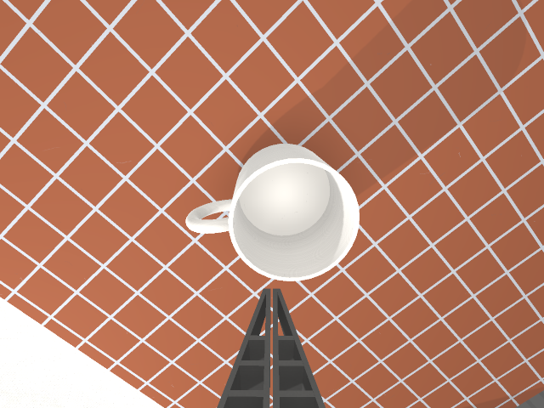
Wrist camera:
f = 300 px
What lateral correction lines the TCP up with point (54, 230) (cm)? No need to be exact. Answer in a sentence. The lateral move that lines the hand up with point (54, 230) is 20cm to the left.
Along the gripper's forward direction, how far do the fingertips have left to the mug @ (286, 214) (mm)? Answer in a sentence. Depth-wise, along the approach, the mug @ (286, 214) lies in front of the fingers by 138mm.
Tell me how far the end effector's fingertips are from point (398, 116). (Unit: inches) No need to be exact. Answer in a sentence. The straight-line distance between the gripper tips and point (398, 116) is 8in.
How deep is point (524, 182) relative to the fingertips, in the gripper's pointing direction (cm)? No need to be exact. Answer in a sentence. In the pointing direction, the distance still to close between the jaws and point (524, 182) is 16cm.
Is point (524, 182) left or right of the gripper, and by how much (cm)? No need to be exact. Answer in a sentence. Seen from the wrist camera, point (524, 182) is offset from the fingertips by 24cm to the right.
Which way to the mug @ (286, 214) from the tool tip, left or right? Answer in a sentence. Aligning the TCP with the mug @ (286, 214) requires a shift to the right.
